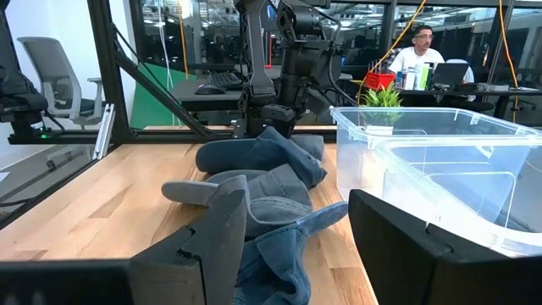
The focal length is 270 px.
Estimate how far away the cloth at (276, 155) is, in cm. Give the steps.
Physical size ~ 21.5 cm
Endpoints: (205, 144), (320, 162)
Apparent size = sqrt((320 - 205)**2 + (162 - 144)**2) = 116 px
Depth = focal length * physical size / apparent size = 270 * 21.5 / 116 = 50.0 cm
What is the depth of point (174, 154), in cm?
67.4
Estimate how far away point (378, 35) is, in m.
3.65
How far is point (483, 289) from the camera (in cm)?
4.6
